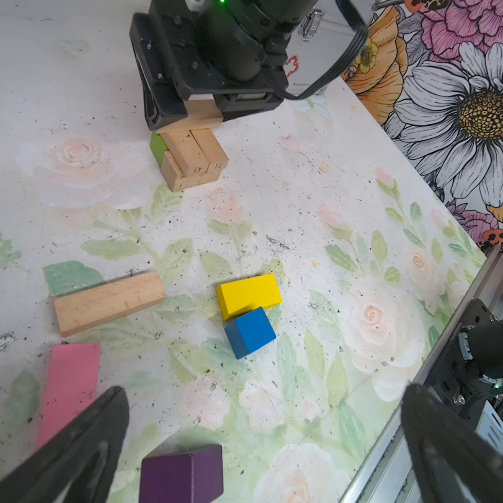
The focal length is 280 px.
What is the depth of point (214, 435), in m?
0.223
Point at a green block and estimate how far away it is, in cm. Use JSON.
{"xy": [158, 146], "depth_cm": 30.5}
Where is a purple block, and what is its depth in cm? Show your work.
Position in the image: (180, 475)
Edge pixels: (141, 474), (222, 474)
Apparent size = 222 - 141 = 81 px
Actual size: about 5.6 cm
Depth = focal length * actual size / apparent size = 280 * 5.6 / 81 = 19.4 cm
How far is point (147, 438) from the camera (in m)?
0.204
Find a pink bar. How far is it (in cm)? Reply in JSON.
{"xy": [71, 382], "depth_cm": 18.9}
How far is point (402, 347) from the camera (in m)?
0.351
